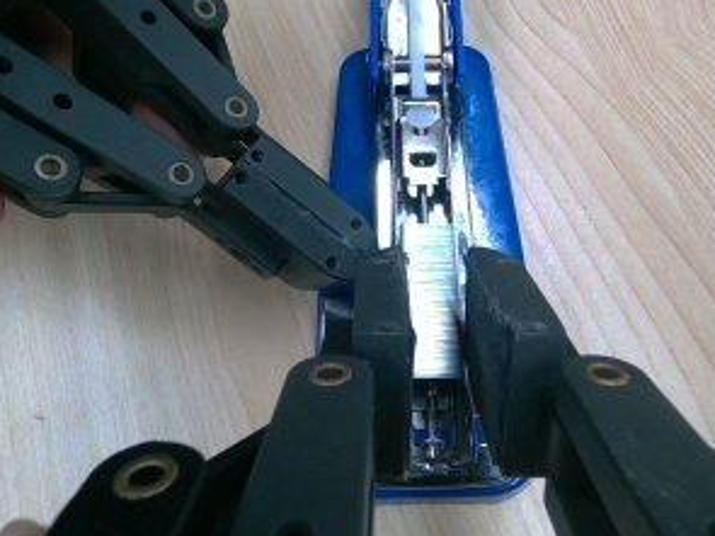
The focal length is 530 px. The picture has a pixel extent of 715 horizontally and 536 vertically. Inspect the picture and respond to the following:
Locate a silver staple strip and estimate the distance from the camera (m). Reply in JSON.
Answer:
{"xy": [437, 340], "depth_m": 0.094}

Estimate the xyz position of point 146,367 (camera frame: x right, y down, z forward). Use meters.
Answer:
(-0.058, 0.028, 0.150)

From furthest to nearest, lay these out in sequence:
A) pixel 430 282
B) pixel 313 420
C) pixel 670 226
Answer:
pixel 670 226 → pixel 430 282 → pixel 313 420

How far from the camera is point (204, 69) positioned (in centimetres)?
11.2

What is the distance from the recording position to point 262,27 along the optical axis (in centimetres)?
19.0

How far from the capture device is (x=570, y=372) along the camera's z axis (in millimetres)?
67

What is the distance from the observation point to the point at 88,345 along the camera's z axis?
6.06 inches

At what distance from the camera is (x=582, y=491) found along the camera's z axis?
6.3 cm

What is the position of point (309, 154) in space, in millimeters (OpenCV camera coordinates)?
(-15, -36, 170)

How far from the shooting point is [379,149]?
0.141 m

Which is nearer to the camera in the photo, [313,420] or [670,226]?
[313,420]

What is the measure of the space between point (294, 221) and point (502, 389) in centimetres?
6.1

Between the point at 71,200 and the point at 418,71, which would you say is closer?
the point at 71,200

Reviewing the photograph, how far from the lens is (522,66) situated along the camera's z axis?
0.175 meters

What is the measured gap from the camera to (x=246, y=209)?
11.2 cm

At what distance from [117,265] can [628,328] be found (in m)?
0.149

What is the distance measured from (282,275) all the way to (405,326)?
0.061 meters

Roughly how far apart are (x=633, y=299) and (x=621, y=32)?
0.321 feet
